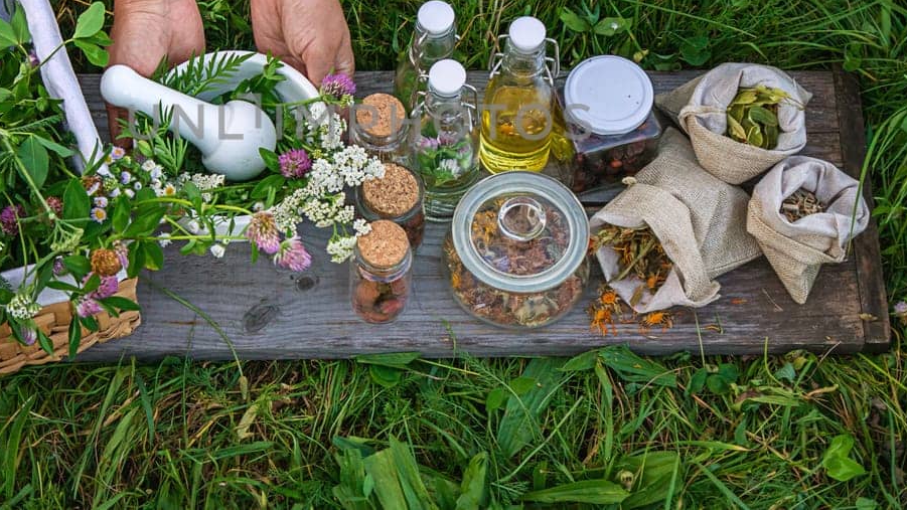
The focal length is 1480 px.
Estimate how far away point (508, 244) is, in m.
1.085
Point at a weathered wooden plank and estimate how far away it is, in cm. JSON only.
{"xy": [444, 328], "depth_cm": 114.0}
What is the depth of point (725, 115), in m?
1.134
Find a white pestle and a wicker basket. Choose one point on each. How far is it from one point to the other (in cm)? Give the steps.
White pestle: at (199, 123), depth ~ 101.9 cm
Wicker basket: at (14, 349), depth ~ 109.2 cm
Offset across the image ~ 22.2 cm
Depth offset = 109.2 - 101.9 = 7.3 cm
Distance = sqrt(offset across the image**2 + depth offset**2) = sqrt(22.2**2 + 7.3**2) = 23.4 cm
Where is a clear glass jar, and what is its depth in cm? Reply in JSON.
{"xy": [445, 140], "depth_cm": 110.5}
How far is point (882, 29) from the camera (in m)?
1.259
